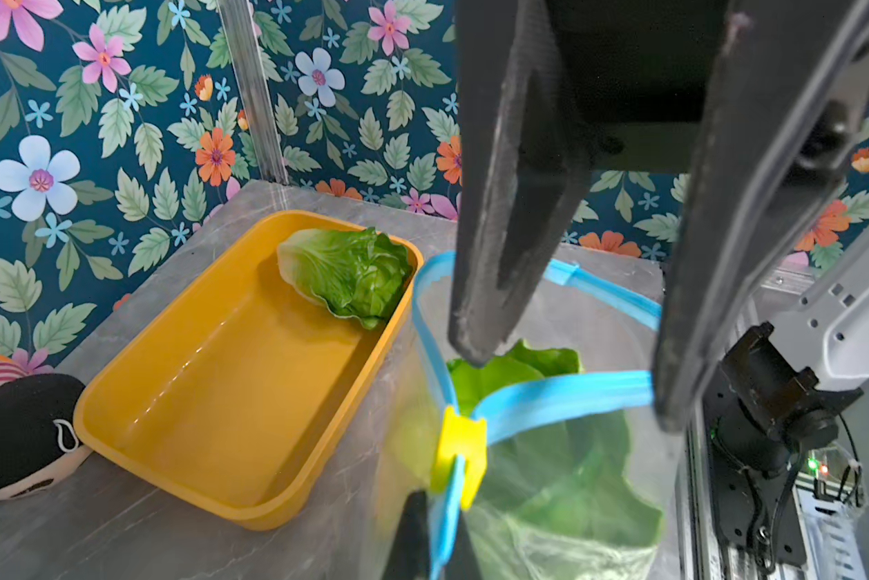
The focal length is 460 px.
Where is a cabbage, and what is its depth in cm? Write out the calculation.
Pixel: (349, 269)
Edge pixels: (291, 236), (400, 298)
Apparent size = sqrt((400 - 291)^2 + (298 - 236)^2) = 125 px
Real size: about 16.1 cm
Depth = focal length * real size / apparent size = 460 * 16.1 / 125 = 59.2 cm
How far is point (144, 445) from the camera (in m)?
0.479
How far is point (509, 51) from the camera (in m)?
0.099
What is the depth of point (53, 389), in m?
0.435
